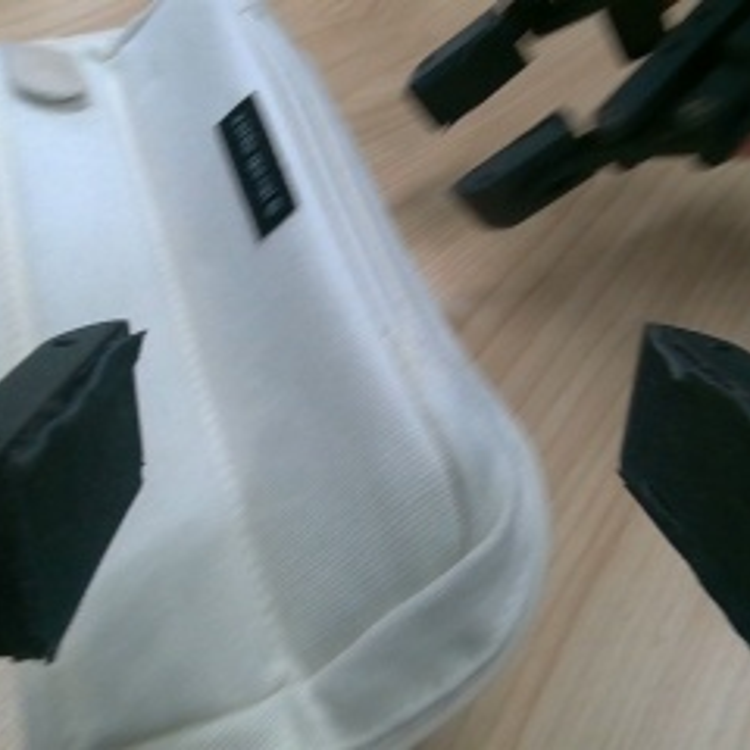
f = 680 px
(1) Is the width of the round snap button above 1 centimetre? Answer yes or no.
Solution: yes
